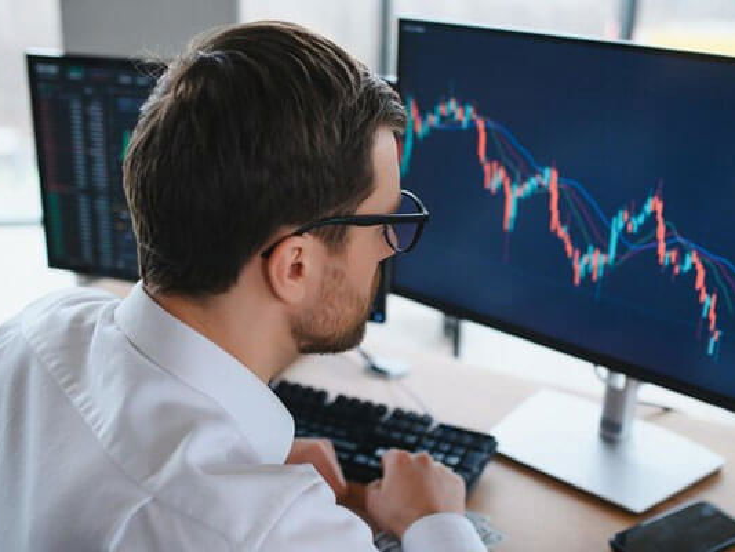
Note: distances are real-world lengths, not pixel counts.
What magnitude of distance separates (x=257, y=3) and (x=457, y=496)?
7.98 ft

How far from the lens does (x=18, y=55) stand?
14.0 feet

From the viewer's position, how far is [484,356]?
10.9 ft

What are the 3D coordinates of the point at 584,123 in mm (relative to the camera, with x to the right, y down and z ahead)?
(270, -190, 1151)

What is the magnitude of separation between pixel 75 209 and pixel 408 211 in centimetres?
71

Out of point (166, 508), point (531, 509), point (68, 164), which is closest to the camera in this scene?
point (166, 508)

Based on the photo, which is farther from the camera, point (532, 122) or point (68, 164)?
point (68, 164)

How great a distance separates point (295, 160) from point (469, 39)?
0.50 m

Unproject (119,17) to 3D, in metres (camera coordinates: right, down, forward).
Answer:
(-0.68, -0.71, 2.57)

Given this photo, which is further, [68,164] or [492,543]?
[68,164]

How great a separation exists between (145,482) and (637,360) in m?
0.68

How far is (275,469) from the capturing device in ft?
2.61

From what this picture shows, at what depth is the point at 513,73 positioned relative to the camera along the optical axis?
1205 mm

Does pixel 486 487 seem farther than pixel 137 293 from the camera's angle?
Yes

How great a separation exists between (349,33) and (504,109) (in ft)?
10.1

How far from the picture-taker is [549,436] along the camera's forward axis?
4.26ft

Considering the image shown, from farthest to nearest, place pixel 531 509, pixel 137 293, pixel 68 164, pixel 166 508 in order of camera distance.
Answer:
pixel 68 164, pixel 531 509, pixel 137 293, pixel 166 508

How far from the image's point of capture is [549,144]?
119 centimetres

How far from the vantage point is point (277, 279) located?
890 mm

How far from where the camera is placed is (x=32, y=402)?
2.93ft

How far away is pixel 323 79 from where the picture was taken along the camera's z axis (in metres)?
0.87

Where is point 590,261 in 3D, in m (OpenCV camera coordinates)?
(0.29, -0.02, 1.19)

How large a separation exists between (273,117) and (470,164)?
509mm
